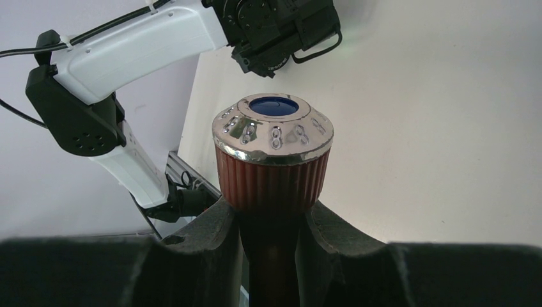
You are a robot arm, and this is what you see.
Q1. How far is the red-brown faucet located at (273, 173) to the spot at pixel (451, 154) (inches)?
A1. Around 10.3in

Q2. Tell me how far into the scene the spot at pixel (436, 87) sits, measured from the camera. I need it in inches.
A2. Around 11.5in

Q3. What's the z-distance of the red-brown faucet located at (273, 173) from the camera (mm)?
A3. Around 84mm

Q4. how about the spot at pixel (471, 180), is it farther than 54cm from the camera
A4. No

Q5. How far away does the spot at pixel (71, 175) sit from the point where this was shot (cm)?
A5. Around 75.0cm

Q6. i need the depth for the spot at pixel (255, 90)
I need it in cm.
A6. Around 55.6cm

